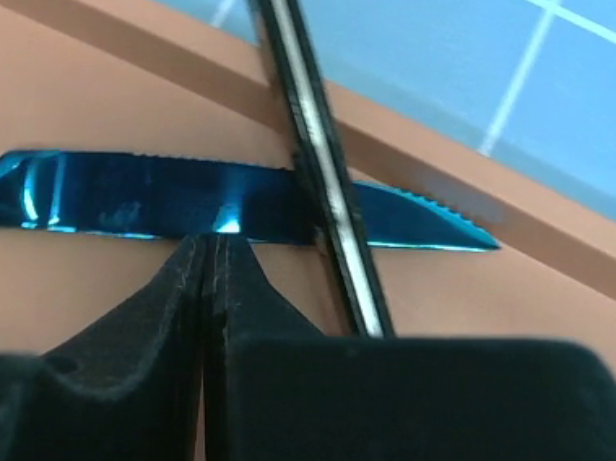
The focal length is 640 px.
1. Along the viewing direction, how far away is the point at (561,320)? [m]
0.159 metres.
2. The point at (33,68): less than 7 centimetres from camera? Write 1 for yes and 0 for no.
0
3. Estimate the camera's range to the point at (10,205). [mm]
144 millimetres.
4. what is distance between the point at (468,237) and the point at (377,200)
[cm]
2.3 centimetres.
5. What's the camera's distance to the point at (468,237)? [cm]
15.4 centimetres.
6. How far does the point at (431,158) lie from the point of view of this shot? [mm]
139 millimetres.
